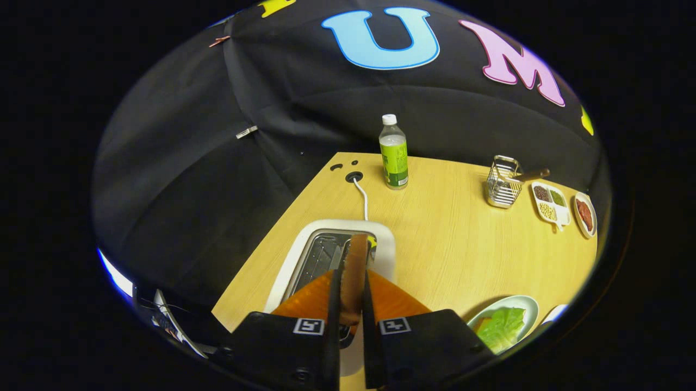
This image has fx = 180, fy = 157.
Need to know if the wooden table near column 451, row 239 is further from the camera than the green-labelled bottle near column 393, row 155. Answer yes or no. No.
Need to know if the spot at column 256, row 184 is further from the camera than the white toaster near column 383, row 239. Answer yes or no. Yes.
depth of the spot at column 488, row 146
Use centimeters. 42.1 centimeters.
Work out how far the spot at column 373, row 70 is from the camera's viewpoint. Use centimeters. 38.0 centimeters.
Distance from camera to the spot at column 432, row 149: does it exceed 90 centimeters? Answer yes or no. No.
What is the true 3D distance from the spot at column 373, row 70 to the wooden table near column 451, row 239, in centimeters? 55.2 centimeters.
